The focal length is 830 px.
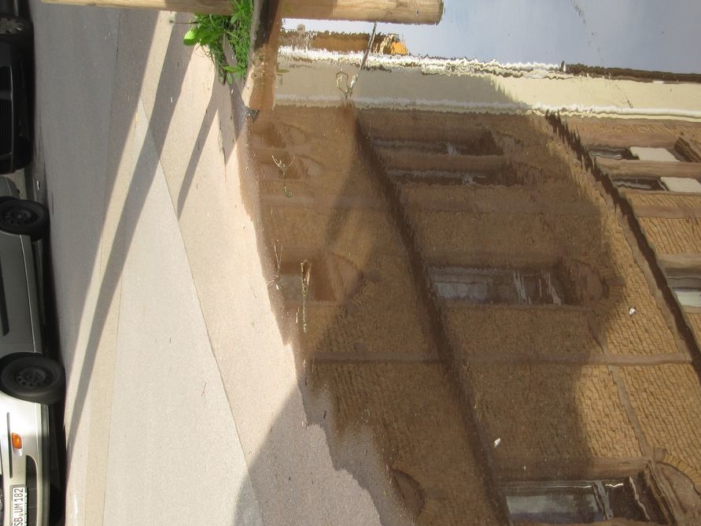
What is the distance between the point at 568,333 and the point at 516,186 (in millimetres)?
688

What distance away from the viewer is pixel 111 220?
7.58 m

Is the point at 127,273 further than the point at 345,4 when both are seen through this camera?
Yes

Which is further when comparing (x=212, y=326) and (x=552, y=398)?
(x=212, y=326)

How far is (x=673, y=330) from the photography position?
2.36 meters

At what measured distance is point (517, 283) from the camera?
3040mm

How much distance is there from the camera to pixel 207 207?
5.69m

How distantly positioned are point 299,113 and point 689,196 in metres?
2.77

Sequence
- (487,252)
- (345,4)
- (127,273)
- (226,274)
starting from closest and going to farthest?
(487,252) → (345,4) → (226,274) → (127,273)

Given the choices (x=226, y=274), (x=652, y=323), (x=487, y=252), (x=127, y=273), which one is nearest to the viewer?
(x=652, y=323)

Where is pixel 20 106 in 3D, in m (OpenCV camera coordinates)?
(-3.74, -1.76, 9.64)

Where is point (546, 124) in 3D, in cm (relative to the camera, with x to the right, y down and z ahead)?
(72, -51, 303)

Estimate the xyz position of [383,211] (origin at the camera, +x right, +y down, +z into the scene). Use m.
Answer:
(0.16, -0.24, 3.90)

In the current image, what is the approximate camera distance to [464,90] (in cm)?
349

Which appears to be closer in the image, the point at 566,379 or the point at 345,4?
the point at 566,379

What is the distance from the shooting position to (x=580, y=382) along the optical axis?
2.69 m

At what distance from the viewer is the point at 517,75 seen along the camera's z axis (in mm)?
3154

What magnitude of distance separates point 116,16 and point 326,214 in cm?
402

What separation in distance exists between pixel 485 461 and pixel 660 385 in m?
0.86

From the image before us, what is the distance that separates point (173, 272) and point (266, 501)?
2.10 meters

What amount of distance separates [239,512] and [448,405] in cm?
238

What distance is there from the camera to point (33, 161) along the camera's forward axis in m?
10.2

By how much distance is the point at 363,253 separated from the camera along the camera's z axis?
4106mm
